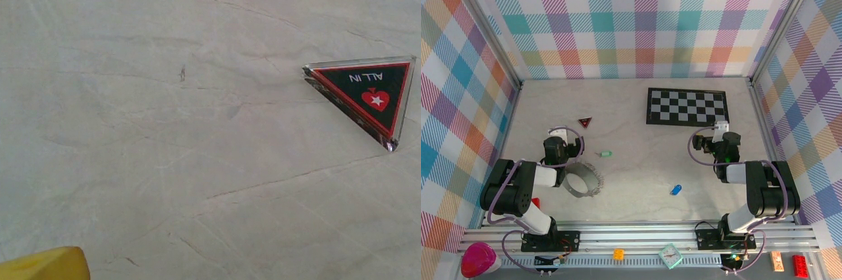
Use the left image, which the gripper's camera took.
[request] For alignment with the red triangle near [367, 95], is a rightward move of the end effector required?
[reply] yes
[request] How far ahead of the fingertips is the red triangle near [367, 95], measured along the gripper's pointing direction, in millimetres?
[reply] Ignoring sideways offset, the red triangle near [367, 95] is ahead of the fingertips along the gripper's axis by 114 mm.
